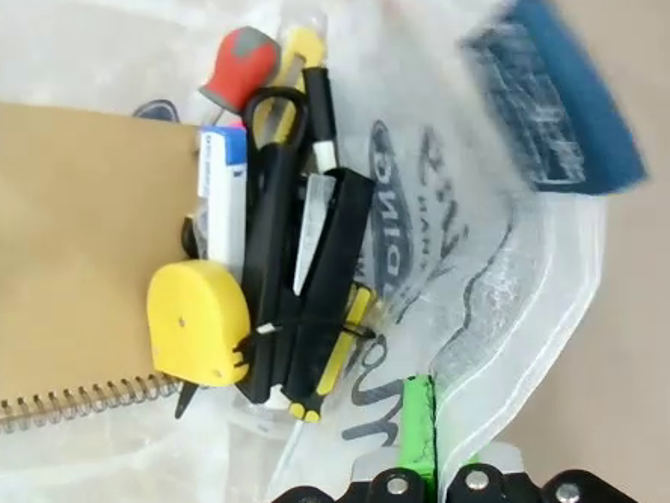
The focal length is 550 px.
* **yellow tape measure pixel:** (199, 325)
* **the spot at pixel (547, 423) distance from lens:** 23.3cm.
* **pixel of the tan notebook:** (58, 263)
